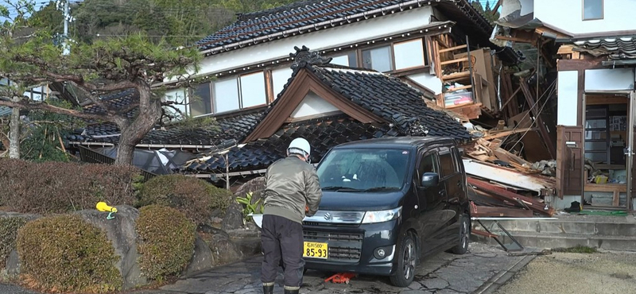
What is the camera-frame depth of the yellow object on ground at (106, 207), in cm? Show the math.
Edges: (95, 207), (116, 208)
Physical size parallel to the image plane ≈ 27.1 cm
Apparent size = √((116 - 95)² + (208 - 207)²) = 21 px
Focal length ≈ 550 px
Distance from the camera = focal length · physical size / apparent size = 550 · 27.1 / 21 = 709.8 cm
